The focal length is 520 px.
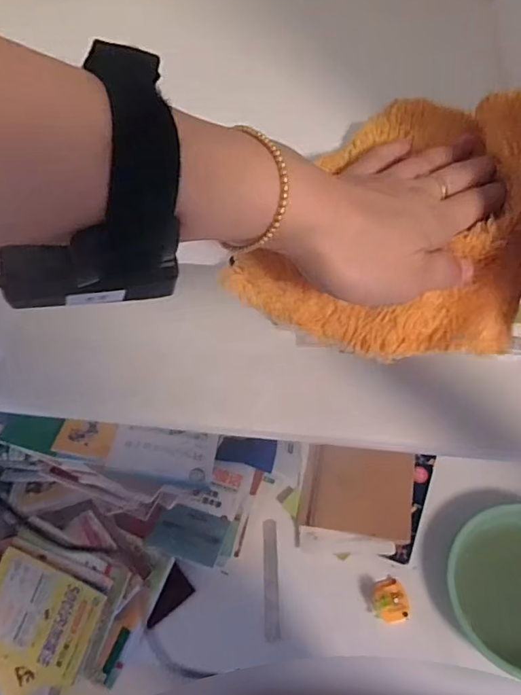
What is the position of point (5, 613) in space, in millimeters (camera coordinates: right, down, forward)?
(-462, 484, 956)

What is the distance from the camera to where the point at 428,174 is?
0.27 m

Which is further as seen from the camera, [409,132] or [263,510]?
[263,510]

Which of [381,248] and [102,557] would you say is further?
[102,557]

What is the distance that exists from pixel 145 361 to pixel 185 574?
1.951ft

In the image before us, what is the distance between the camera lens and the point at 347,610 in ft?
3.17

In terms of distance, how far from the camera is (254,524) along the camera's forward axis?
1.02 m

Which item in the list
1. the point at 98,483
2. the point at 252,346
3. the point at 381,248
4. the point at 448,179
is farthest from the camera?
the point at 98,483

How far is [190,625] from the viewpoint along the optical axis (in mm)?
959

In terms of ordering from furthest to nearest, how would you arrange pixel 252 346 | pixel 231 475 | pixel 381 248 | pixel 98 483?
1. pixel 231 475
2. pixel 98 483
3. pixel 252 346
4. pixel 381 248

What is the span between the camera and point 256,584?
99.0cm

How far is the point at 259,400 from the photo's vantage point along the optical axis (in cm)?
52.1

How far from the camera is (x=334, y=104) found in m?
0.47

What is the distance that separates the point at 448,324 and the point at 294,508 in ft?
2.76

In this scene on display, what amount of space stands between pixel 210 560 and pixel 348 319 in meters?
0.83

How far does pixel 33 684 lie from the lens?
3.046 feet

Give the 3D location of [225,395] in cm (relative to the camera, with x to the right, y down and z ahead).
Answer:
(-3.5, 4.8, 52.9)

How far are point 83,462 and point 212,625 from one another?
38.9 centimetres

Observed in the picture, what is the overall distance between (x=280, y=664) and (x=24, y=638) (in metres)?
0.46

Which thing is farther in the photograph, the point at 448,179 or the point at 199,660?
the point at 199,660

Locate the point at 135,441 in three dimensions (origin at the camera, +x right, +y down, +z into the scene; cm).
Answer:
(-21.4, 16.1, 89.8)

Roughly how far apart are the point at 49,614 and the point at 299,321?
90.7 centimetres

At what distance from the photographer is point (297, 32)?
444 millimetres
